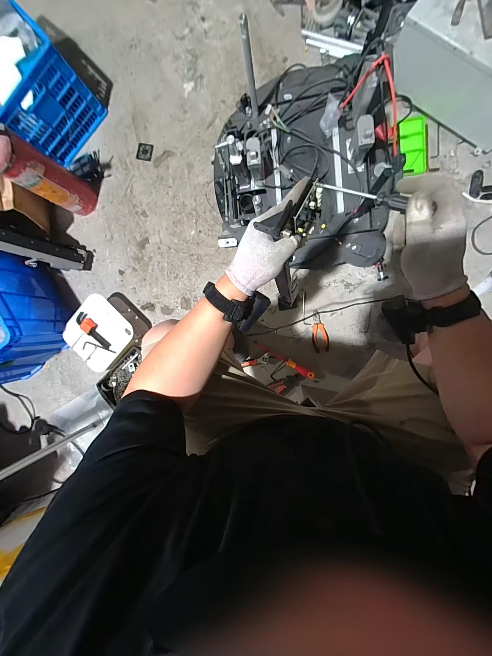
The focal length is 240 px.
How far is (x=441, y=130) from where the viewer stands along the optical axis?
81.6 cm

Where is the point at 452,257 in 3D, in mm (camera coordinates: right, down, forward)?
(244, -83, 290)

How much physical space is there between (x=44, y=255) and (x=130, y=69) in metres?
0.834

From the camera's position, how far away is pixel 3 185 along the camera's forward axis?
824 mm

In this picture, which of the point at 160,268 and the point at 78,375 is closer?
the point at 160,268

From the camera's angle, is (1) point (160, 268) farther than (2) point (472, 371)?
Yes

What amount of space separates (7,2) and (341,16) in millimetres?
1076

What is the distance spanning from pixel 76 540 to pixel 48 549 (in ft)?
0.061

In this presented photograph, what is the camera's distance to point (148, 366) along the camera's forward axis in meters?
0.367

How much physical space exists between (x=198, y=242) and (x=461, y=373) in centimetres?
90.2

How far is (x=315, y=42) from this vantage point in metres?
0.868

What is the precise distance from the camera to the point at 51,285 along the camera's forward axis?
106.4cm

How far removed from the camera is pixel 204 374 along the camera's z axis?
15.11 inches

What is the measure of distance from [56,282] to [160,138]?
75.1cm

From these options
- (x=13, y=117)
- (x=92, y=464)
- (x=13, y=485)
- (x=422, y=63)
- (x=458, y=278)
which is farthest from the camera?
(x=13, y=485)

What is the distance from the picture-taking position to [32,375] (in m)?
1.097

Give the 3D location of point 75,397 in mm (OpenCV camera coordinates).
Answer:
(-751, 305, 1073)

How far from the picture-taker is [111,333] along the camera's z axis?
3.040 ft

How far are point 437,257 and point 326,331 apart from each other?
62.3 cm

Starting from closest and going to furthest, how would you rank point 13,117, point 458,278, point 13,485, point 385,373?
1. point 458,278
2. point 385,373
3. point 13,117
4. point 13,485

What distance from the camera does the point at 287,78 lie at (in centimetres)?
74.3

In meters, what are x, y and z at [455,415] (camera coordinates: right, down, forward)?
(0.299, 0.125, 0.349)

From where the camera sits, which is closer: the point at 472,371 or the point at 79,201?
the point at 472,371
